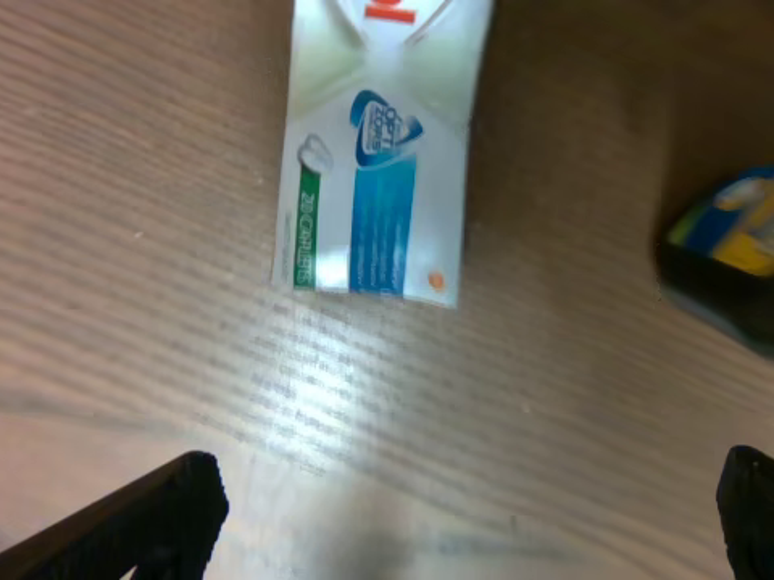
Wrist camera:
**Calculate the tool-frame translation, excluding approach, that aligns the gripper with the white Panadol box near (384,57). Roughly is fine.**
The gripper should go 0.02 meters to the left and 0.07 meters up.

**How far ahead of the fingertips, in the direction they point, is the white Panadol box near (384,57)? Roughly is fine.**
0.06 meters from the fingertips.

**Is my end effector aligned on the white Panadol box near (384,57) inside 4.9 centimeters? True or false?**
false

